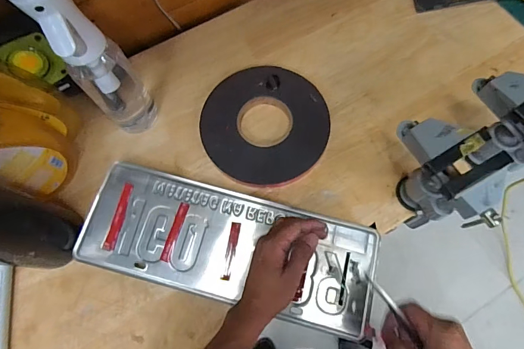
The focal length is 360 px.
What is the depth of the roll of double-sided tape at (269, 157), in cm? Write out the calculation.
Endpoints: (198, 126), (331, 126)
Physical size ≈ 20.0 cm
Size in the image = 331 - 198 = 133 px
Distance from the camera = focal length × physical size / size in the image = 360 × 20.0 / 133 = 54.1 cm
